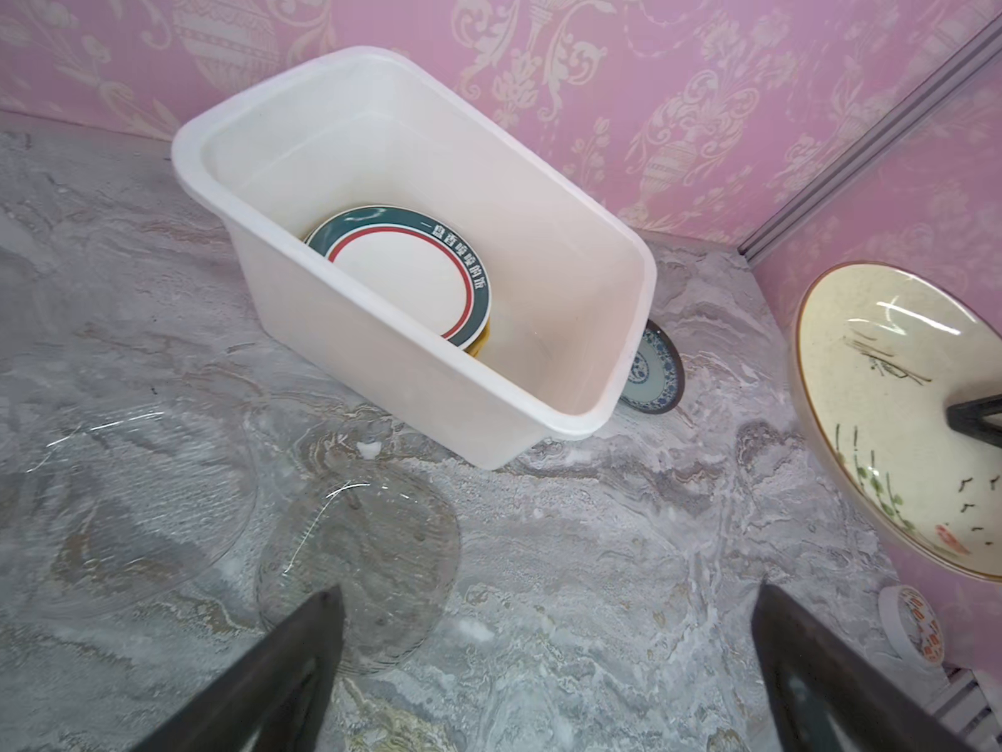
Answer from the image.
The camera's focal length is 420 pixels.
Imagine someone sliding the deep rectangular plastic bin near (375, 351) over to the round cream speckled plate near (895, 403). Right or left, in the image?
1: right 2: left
1
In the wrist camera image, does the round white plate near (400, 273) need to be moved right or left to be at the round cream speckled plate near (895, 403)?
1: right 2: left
1
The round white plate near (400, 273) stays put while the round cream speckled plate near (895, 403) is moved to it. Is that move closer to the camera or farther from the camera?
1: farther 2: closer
1
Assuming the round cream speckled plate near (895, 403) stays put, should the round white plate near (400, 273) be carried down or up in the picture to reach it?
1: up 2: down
2
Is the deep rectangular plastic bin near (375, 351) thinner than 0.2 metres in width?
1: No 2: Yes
1
